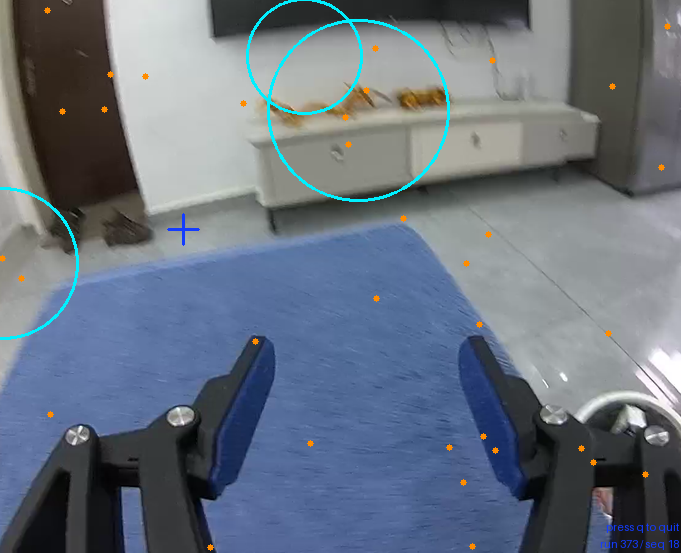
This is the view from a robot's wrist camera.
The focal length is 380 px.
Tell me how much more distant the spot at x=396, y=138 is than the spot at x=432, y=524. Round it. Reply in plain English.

1.2 m more distance.

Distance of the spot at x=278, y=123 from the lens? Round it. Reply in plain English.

Approximately 1.5 m.

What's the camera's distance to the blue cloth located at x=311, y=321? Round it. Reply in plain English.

I'd estimate 0.4 m.

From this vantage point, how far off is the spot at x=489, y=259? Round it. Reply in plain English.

It's roughly 1.2 m from the lens.

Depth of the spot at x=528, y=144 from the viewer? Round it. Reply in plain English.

Approximately 1.6 m.

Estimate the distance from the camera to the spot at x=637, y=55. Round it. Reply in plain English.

Somewhere near 1.2 m.

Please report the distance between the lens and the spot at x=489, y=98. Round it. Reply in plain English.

It's 1.7 m away.

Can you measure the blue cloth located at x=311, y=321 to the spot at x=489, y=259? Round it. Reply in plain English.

I'd say 1.0 m.

